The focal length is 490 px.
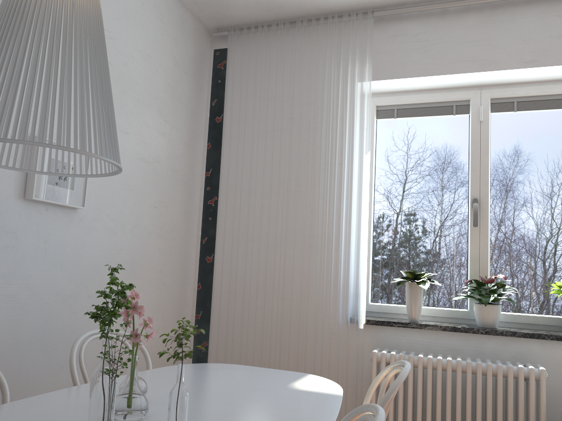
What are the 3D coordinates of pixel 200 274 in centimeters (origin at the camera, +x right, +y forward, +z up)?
(-57, 340, -39)

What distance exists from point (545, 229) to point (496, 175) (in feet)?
1.41

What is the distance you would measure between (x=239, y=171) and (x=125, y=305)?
2.18m

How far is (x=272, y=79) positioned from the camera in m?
3.28

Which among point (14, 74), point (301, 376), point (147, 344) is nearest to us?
point (14, 74)

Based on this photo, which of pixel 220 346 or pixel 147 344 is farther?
pixel 220 346

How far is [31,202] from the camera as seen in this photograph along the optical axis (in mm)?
2079

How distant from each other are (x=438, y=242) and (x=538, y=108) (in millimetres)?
1026

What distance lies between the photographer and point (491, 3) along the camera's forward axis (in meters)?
2.94

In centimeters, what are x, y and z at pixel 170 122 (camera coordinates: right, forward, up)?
(-70, 308, 61)

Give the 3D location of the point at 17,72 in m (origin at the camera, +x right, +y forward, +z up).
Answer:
(-0.43, 0.79, 0.24)

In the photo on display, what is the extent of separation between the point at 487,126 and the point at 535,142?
11.9 inches

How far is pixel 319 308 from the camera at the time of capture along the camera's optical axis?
299 centimetres

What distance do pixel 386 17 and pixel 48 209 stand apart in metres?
2.35

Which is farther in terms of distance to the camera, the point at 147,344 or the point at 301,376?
the point at 147,344

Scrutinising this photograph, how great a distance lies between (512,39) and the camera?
2879 mm

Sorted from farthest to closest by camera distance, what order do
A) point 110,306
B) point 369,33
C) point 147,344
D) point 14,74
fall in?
point 369,33, point 147,344, point 110,306, point 14,74

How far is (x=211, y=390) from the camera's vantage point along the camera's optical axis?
1690mm

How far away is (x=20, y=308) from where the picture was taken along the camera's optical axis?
203 cm

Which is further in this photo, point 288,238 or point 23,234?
point 288,238

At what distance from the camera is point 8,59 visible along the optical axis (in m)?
0.80

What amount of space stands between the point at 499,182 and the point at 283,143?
4.54 ft

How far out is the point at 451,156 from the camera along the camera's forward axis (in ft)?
10.4
